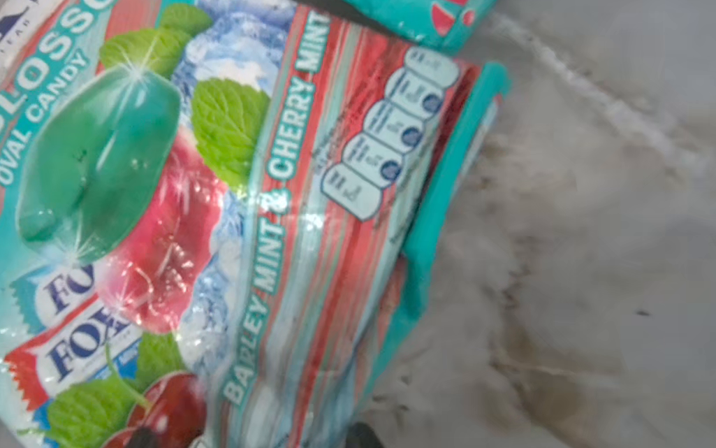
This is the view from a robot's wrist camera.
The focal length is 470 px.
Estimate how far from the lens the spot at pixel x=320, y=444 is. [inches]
3.8 in
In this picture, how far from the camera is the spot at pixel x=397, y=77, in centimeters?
10.5 cm
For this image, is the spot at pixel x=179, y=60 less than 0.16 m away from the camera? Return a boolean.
true
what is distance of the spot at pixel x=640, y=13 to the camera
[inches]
5.5 in
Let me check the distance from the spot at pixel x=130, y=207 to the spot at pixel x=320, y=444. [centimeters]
6.0 cm
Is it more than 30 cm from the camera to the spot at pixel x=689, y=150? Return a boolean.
false
